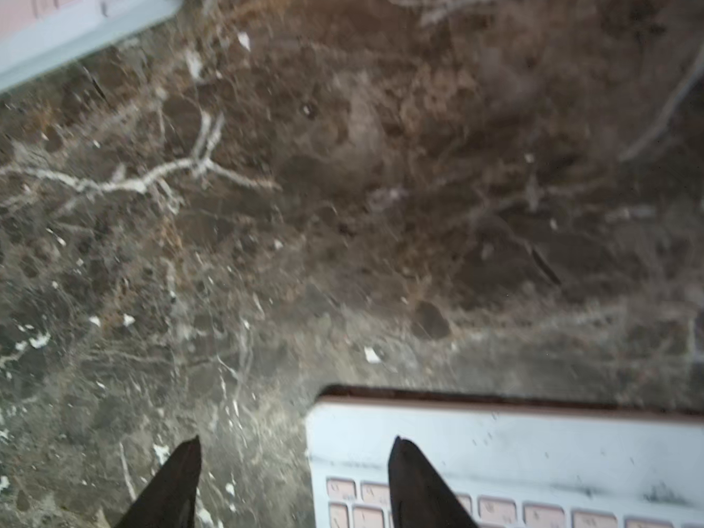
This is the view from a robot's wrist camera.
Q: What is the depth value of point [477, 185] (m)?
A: 0.156 metres
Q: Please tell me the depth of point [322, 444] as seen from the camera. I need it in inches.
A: 7.0 inches
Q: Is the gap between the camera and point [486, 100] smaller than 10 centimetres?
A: no
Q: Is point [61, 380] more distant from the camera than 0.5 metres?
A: no
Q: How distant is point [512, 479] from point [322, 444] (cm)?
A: 8.2 centimetres
